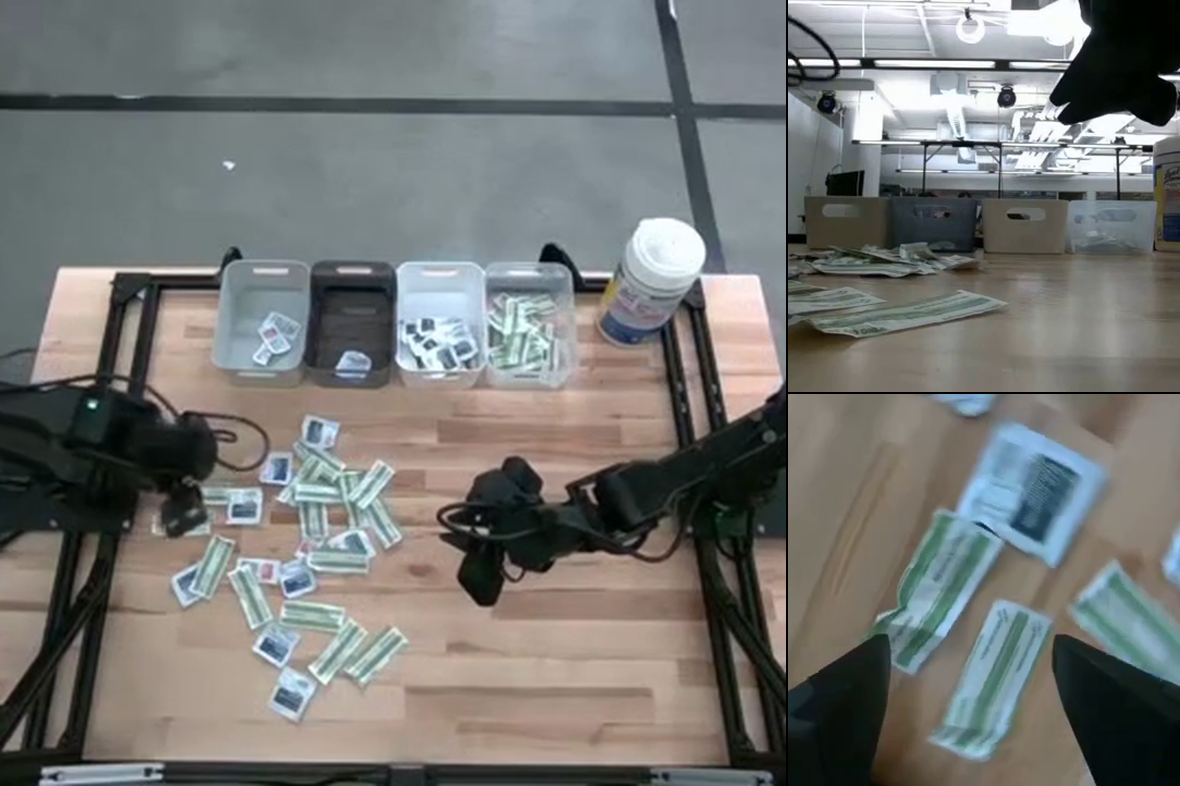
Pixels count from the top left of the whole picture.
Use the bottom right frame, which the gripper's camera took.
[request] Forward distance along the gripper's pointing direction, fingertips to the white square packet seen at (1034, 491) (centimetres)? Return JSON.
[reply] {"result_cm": 7.6}
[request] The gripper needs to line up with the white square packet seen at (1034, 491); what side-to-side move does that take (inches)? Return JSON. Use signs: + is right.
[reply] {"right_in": 1.3}
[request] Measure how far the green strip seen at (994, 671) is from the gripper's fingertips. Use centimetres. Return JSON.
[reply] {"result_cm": 7.6}
